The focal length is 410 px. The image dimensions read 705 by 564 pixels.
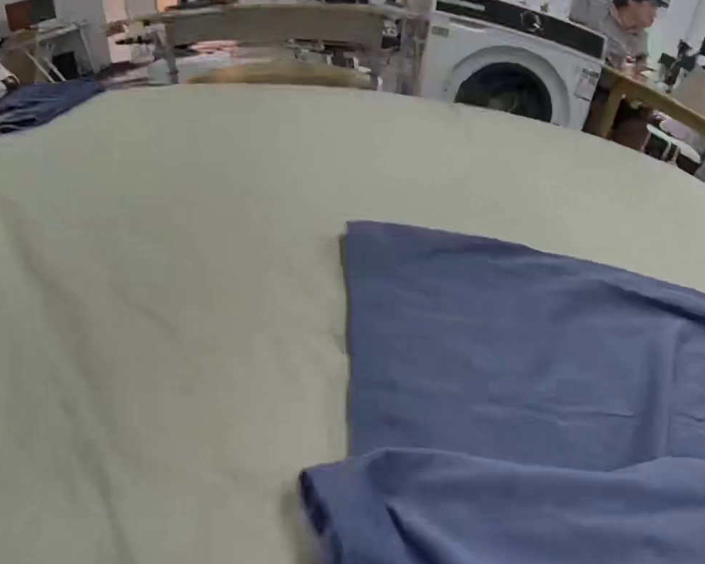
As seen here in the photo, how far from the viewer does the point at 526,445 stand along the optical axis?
0.18 m

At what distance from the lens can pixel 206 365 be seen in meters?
0.20

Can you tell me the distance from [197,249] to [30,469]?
0.611 feet

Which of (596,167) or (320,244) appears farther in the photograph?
(596,167)

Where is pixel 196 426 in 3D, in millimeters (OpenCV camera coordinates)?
(-74, 66, 175)

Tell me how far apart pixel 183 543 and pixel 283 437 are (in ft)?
0.22

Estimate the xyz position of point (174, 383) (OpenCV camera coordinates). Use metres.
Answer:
(-0.091, 0.049, 0.192)

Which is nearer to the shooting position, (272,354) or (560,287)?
(272,354)

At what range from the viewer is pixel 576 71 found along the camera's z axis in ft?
3.77

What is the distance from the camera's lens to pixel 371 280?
0.26 m

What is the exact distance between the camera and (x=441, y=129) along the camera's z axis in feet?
2.04

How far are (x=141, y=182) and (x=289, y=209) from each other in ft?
0.53

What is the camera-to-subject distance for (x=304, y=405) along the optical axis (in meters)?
0.19

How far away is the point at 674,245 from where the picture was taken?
44.8 centimetres

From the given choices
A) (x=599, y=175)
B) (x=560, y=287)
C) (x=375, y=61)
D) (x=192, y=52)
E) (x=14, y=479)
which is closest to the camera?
(x=14, y=479)

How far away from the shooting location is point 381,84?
57.28 inches

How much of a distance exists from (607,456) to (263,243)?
0.857ft

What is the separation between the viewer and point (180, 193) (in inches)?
14.02

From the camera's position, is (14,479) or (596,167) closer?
(14,479)

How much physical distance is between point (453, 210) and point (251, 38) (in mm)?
1236

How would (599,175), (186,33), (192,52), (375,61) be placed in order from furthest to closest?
1. (192,52)
2. (375,61)
3. (186,33)
4. (599,175)

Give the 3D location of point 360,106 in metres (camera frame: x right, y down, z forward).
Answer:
(0.016, -0.304, 0.681)

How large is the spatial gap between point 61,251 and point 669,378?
0.46 meters
